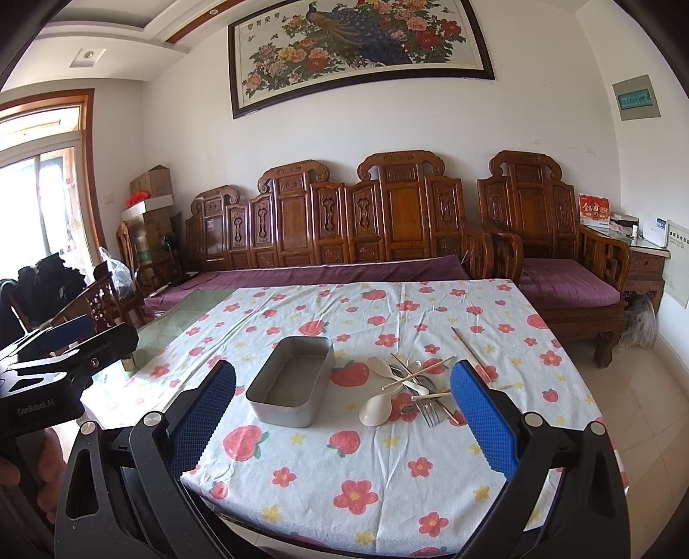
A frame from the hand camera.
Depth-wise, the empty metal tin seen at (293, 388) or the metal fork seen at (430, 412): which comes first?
The metal fork.
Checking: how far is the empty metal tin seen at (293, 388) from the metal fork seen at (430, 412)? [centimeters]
27 cm.
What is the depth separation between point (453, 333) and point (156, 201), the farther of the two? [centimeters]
109 cm.
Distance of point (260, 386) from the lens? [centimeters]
47 cm.
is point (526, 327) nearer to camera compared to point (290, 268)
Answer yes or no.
Yes.
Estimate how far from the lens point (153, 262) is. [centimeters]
168 cm.
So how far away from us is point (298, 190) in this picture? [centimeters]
162 cm.
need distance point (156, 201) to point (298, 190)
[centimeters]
124 cm.
